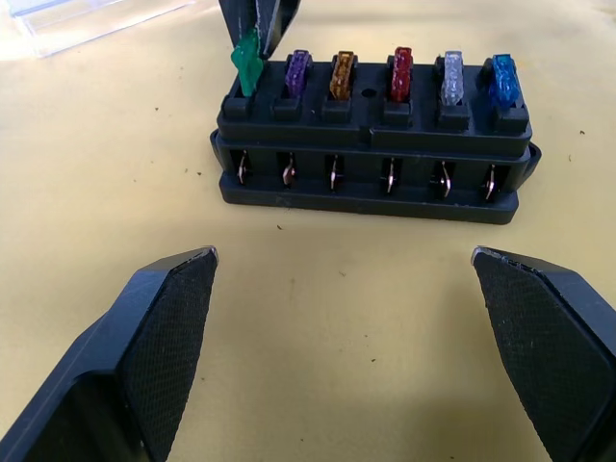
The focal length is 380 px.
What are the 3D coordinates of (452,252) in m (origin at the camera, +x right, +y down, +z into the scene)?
(0.045, 0.006, 0.116)

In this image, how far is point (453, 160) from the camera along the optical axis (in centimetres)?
10.9

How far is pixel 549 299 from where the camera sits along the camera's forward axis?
69 mm

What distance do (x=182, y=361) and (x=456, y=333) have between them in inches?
2.73

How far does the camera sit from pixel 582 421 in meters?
0.06

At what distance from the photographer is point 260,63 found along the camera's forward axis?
0.12 metres

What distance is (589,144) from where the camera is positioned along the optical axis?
0.445 ft

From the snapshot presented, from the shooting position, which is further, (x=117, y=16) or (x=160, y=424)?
(x=117, y=16)

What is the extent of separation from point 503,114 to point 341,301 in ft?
0.22

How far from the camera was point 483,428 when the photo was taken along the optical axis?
0.09 m

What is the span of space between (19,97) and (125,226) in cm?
11.1

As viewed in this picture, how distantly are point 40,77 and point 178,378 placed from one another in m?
0.19

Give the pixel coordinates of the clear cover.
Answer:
(87, 14)

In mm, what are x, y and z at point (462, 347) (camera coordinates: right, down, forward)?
(41, 30, 99)

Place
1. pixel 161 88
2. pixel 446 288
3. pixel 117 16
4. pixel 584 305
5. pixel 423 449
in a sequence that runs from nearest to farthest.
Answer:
pixel 584 305 < pixel 423 449 < pixel 446 288 < pixel 161 88 < pixel 117 16

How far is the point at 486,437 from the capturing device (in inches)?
3.34

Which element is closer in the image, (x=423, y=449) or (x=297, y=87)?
(x=423, y=449)

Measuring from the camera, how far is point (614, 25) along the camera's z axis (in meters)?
0.18
